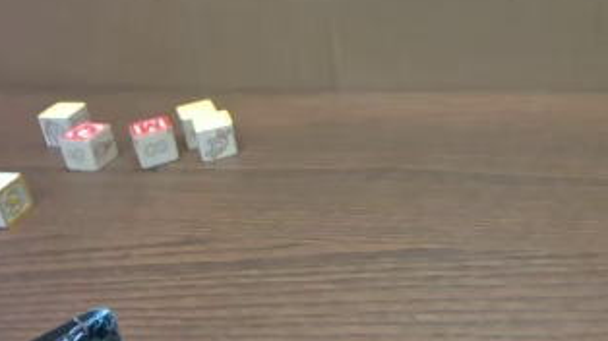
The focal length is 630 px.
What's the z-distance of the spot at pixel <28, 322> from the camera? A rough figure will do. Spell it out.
four hundred twelve millimetres
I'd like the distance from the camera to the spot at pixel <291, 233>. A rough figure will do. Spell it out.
four hundred forty-six millimetres
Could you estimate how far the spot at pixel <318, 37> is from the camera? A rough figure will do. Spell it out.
six hundred thirty millimetres
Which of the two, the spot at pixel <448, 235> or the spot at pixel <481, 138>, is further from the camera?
the spot at pixel <481, 138>
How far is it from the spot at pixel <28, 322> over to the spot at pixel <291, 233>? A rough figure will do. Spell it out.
one hundred sixty-one millimetres
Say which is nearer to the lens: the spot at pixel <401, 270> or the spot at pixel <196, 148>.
the spot at pixel <401, 270>
